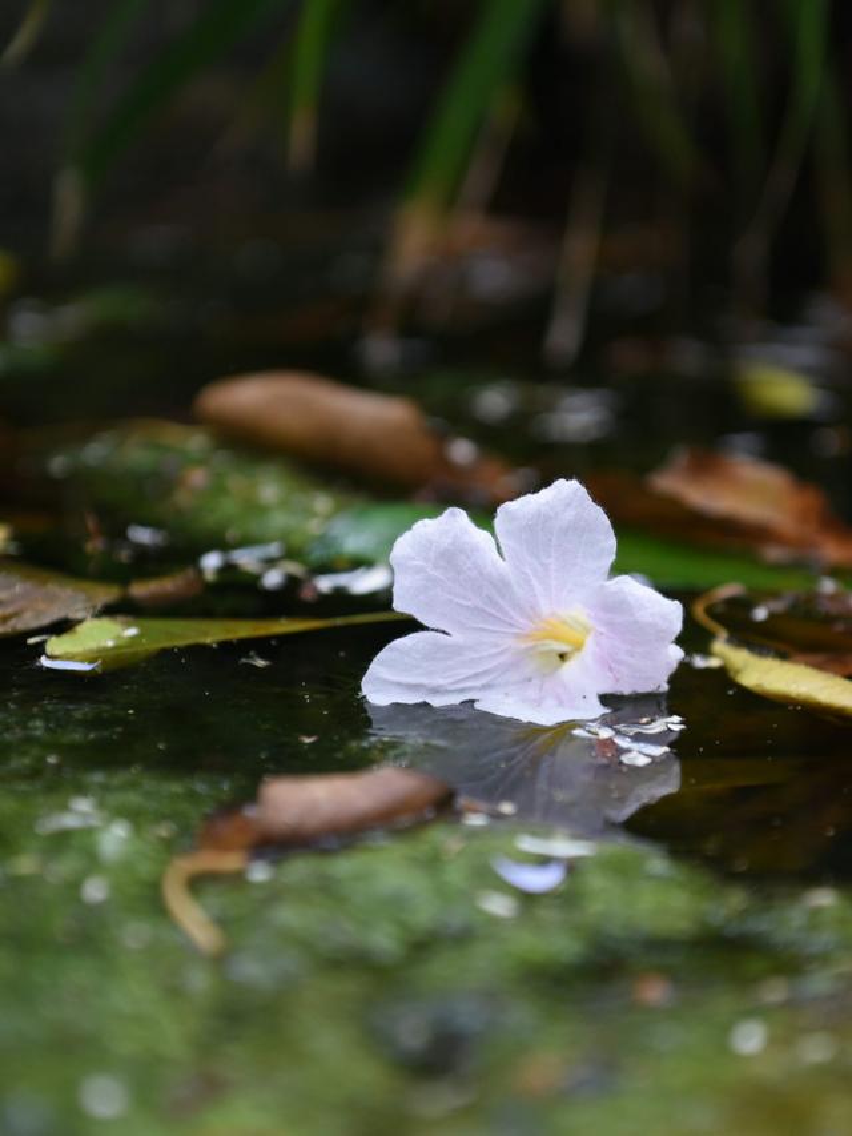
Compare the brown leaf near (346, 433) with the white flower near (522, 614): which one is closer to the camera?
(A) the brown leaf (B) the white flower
B

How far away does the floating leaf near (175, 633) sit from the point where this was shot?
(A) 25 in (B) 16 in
B

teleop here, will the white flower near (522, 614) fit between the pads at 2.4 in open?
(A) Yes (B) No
A

